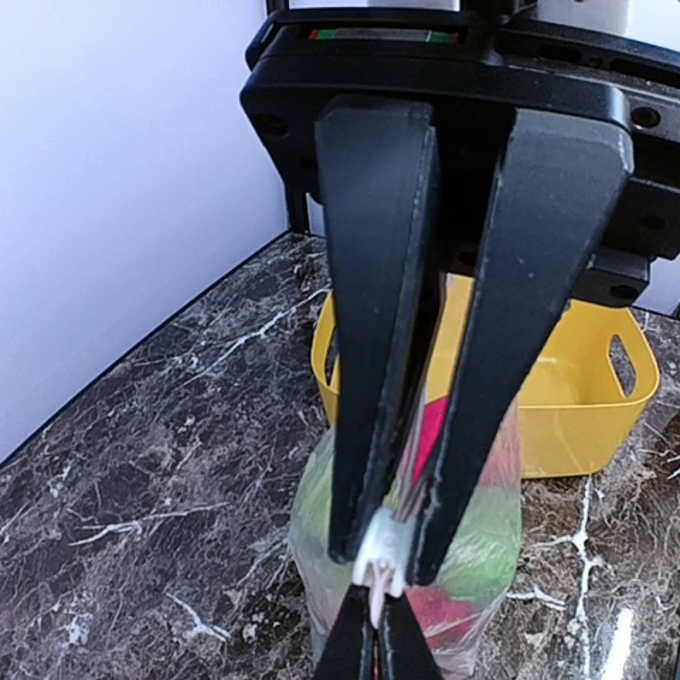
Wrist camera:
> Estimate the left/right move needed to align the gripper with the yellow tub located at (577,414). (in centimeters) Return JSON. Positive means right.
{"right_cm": 16.3}
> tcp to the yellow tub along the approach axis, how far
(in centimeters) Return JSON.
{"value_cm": 23.9}
